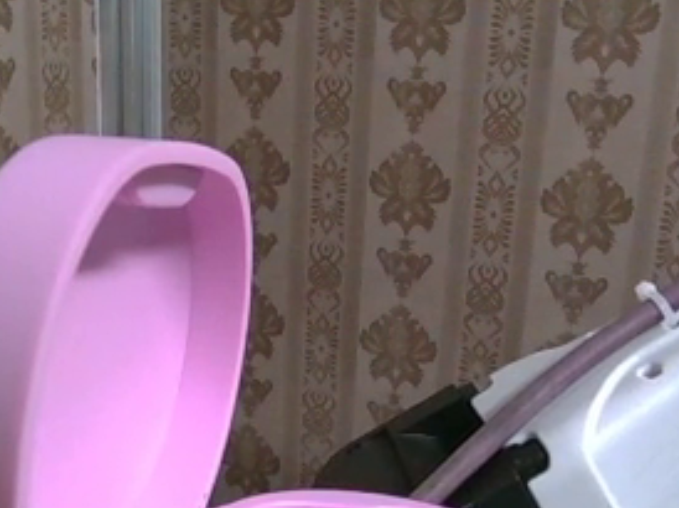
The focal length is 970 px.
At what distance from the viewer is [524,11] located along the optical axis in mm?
732

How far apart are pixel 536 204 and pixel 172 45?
1.126ft

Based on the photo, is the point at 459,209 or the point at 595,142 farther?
the point at 459,209

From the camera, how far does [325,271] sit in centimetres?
83.1

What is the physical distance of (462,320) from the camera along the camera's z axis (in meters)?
0.79

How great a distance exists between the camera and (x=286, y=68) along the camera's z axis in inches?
32.05

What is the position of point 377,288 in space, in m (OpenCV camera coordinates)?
(0.032, 0.030, 0.814)

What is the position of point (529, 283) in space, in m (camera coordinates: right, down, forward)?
(0.149, 0.024, 0.761)

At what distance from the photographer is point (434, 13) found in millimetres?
758

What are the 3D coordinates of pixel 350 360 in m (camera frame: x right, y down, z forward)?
(0.010, 0.093, 0.835)

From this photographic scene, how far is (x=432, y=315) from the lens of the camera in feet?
2.62

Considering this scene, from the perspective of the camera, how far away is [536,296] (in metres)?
0.76

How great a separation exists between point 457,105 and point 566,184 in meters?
0.10

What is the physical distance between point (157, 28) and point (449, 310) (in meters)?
0.35

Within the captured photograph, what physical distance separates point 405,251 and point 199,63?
0.790 ft

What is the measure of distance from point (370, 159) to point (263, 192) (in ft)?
0.34

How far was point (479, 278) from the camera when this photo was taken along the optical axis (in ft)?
2.55

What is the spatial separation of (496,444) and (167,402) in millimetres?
138

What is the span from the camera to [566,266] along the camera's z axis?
74.7 centimetres
